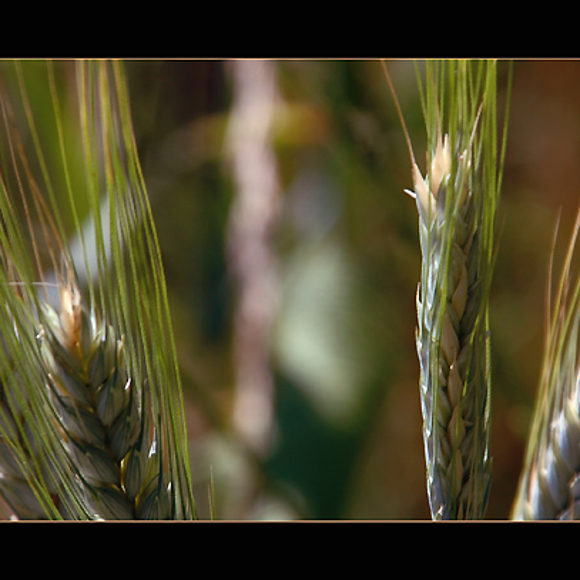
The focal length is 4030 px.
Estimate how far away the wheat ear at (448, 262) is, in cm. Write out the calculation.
Edge pixels: (443, 59), (483, 516)
Real size ≈ 7.3 cm
Size in the image = √((483 - 443)² + (516 - 59)²) = 459 px
Depth = focal length × real size / size in the image = 4030 × 7.3 / 459 = 64.1 cm
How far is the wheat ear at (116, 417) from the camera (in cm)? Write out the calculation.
Edge pixels: (76, 289), (132, 519)
Real size ≈ 3.8 cm
Size in the image = √((132 - 76)² + (519 - 289)²) = 237 px
Depth = focal length × real size / size in the image = 4030 × 3.8 / 237 = 64.6 cm
